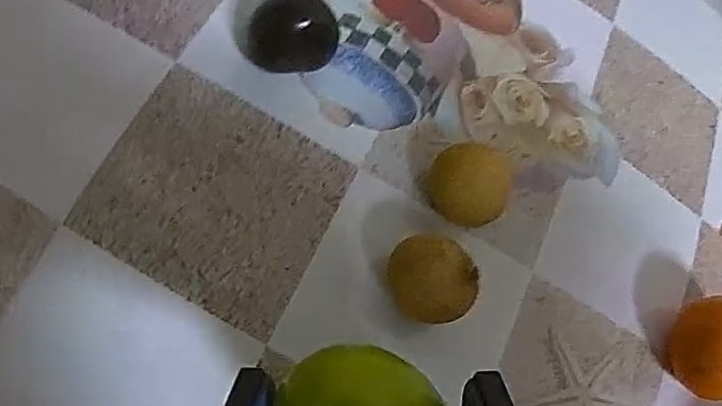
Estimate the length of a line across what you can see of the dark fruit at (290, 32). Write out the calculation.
Real size ≈ 2.7 cm
Opposite edges: (247, 32), (337, 32)
Size in pixels = 337 - 247 = 90 px
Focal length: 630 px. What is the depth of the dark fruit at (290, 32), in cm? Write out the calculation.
Distance = focal length · real size / size in pixels = 630 · 2.7 / 90 = 18.9 cm
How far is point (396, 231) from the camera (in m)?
0.191
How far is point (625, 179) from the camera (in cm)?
22.5
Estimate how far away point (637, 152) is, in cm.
23.1
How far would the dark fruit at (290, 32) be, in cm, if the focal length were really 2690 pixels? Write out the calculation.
Distance = focal length · real size / size in pixels = 2690 · 2.7 / 90 = 80.7 cm
